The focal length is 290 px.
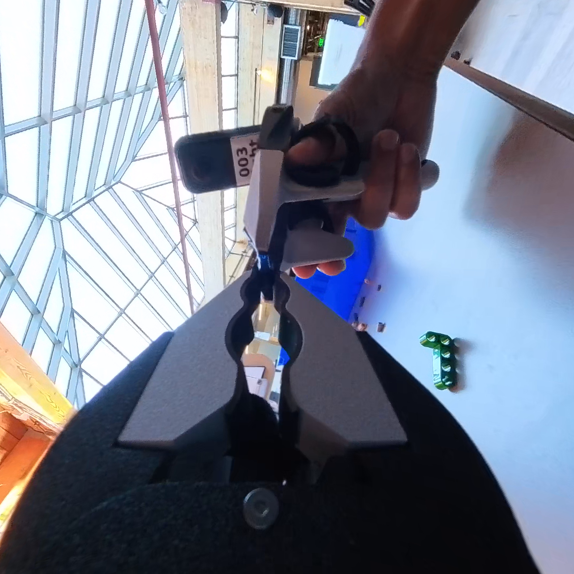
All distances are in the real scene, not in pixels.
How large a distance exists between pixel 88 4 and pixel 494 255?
19.385ft

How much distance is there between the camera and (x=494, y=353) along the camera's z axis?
0.456 ft

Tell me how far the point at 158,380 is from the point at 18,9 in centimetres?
511.8

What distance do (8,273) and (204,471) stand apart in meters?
5.655

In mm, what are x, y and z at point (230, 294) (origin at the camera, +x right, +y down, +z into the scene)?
(-23, 4, 112)

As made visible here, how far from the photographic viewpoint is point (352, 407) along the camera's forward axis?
0.071 meters

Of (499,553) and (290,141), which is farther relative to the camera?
(290,141)

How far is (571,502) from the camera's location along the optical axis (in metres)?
0.089

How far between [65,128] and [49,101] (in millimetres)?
558

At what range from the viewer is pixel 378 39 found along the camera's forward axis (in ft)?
0.683

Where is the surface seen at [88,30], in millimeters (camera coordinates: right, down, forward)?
(-2783, -3533, 4095)

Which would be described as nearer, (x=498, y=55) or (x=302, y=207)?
(x=302, y=207)

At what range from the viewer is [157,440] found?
60 millimetres

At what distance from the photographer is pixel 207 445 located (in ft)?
0.208

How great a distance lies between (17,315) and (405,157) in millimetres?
5754

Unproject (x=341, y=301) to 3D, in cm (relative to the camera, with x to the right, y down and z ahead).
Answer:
(8.7, 2.6, 48.4)

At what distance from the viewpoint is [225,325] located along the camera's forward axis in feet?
0.315

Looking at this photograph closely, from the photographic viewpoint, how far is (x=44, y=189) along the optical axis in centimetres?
460.3

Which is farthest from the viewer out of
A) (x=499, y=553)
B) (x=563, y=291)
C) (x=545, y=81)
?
(x=545, y=81)

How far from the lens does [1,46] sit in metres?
3.131

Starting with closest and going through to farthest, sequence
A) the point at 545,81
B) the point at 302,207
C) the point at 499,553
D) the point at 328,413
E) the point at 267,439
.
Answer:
the point at 499,553, the point at 328,413, the point at 267,439, the point at 302,207, the point at 545,81

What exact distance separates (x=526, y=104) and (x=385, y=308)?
0.624ft
